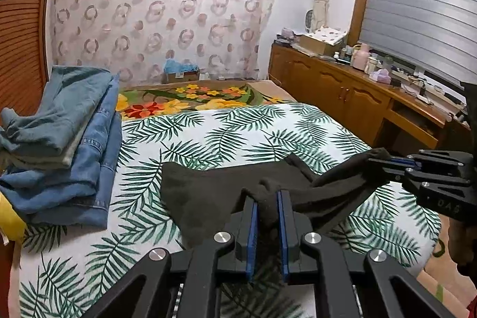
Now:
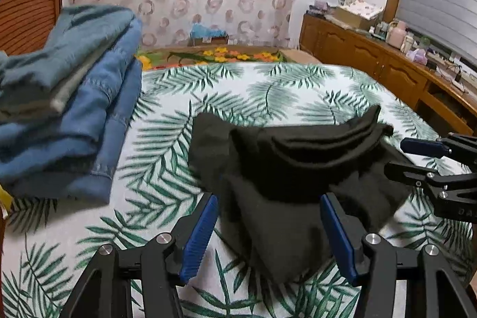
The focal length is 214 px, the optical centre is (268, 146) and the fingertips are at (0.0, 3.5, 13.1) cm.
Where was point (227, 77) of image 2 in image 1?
[190, 125]
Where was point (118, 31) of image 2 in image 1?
[101, 94]
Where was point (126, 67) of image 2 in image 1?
[109, 124]
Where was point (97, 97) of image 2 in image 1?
[92, 153]
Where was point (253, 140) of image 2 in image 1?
[206, 180]
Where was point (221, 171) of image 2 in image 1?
[180, 204]
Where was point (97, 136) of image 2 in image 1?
[95, 181]
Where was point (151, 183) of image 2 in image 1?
[135, 214]
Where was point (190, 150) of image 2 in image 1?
[161, 189]
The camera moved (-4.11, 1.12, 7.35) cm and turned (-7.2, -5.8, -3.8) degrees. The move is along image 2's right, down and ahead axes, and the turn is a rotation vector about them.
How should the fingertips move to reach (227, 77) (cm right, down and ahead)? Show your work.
In image 1: (190, 125)
Lens distortion: too large to triangulate
Depth by eye ≈ 31.5 cm
Right of the camera ≈ -6.3 cm
Down from the camera ≈ -10.7 cm
From the fingertips = (right, down, depth) - fingertips = (-6.3, -10.7, 31.5) - (0.0, 3.5, 13.1) = (-6.3, -14.2, 18.4) cm
Would the fingertips close on that exact spot? no
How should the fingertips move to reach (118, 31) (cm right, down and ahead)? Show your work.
In image 1: (101, 94)
Lens distortion: too large to triangulate
Depth by eye ≈ 17.5 cm
Right of the camera ≈ -17.3 cm
Down from the camera ≈ -13.3 cm
From the fingertips = (right, down, depth) - fingertips = (-17.3, -13.3, 17.5) - (0.0, 3.5, 13.1) = (-17.3, -16.8, 4.4) cm
Would the fingertips close on that exact spot? no
